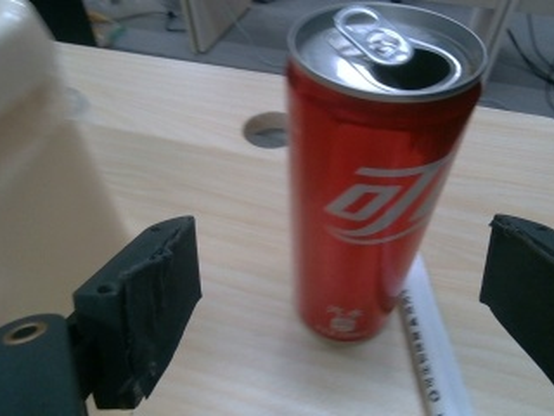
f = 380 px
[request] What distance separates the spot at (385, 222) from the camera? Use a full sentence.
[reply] The spot at (385, 222) appears at a camera distance of 12 centimeters.
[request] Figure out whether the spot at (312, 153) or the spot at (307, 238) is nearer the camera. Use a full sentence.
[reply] In this photo, of the spot at (307, 238) and the spot at (312, 153), the one closer to the camera is the spot at (312, 153).
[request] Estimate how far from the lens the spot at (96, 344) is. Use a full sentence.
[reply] From where the picture was taken, the spot at (96, 344) is about 7 centimeters away.
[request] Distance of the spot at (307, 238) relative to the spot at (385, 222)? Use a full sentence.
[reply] The spot at (385, 222) and the spot at (307, 238) are 3 centimeters apart.
